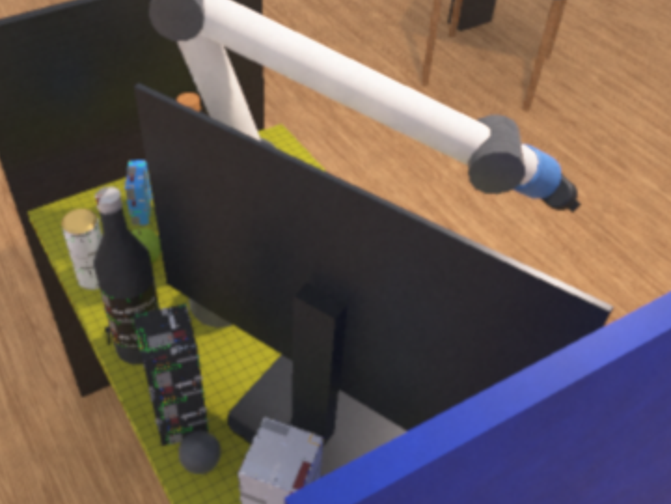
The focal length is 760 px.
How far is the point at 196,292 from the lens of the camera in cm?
102.7

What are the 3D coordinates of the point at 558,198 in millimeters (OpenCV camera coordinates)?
(334, -80, 1181)

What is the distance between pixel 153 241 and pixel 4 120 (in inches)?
13.99

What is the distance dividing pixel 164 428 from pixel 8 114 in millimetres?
648

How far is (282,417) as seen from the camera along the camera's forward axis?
1.044 meters

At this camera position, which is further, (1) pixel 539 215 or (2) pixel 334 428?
(1) pixel 539 215

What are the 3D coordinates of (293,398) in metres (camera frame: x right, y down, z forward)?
(-0.055, 0.191, 0.988)

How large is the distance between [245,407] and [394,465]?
0.685 metres

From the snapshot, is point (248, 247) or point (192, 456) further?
point (192, 456)

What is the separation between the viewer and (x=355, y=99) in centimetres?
106.4

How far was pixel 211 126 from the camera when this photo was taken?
0.791m

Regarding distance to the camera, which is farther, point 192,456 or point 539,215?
point 539,215

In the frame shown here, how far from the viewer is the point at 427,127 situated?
106.8 centimetres

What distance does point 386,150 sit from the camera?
8.607 ft

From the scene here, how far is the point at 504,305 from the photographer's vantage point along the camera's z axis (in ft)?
2.303

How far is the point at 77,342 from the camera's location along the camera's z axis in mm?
1734

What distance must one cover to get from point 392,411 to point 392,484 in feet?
1.766
